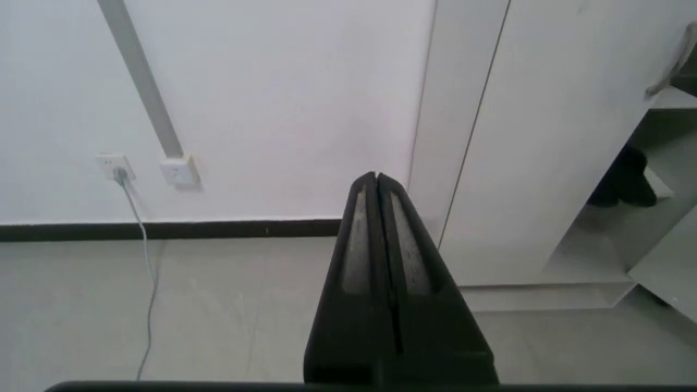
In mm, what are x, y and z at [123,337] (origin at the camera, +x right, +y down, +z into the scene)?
(-472, 289, 742)

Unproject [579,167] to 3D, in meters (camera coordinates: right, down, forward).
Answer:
(0.330, -0.048, 0.495)

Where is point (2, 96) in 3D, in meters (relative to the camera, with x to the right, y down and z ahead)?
(-0.621, -0.189, 0.632)

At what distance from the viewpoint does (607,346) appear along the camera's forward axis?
0.759m

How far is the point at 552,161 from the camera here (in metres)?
0.486

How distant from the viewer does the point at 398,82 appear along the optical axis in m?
0.648

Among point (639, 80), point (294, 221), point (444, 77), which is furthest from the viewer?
point (294, 221)

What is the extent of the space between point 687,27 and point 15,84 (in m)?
0.978

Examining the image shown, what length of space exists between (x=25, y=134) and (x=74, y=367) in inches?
18.63

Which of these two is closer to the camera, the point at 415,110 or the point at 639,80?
the point at 639,80

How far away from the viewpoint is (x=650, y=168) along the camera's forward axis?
656mm

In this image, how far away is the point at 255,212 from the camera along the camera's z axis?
2.804ft

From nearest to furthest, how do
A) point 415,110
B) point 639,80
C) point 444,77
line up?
point 639,80
point 444,77
point 415,110

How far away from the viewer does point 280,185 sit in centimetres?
80.1

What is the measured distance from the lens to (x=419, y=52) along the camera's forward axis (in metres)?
0.613

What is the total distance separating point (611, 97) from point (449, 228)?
273 mm

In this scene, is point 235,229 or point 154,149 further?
point 235,229

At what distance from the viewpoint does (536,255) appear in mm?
647

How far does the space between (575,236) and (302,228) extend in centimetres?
63.3

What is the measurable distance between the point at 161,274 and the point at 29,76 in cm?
46.6

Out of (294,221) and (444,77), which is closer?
(444,77)

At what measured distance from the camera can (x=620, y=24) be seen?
363 mm

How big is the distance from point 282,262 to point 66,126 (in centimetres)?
51.9
